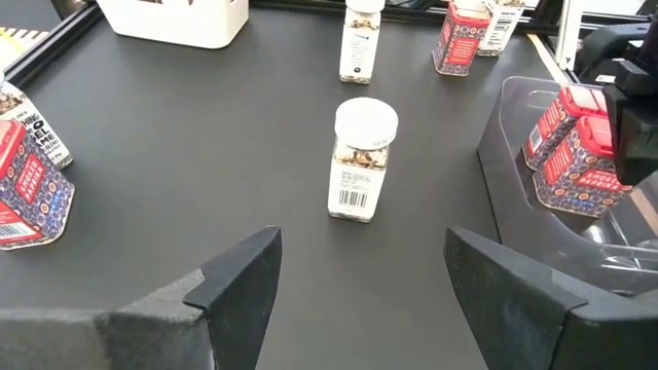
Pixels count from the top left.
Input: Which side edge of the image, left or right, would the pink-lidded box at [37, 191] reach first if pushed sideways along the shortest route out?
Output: Left
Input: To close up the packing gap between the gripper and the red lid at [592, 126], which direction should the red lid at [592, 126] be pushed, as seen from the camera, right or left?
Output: Left
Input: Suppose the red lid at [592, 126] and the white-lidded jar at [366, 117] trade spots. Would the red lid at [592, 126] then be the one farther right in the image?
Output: No
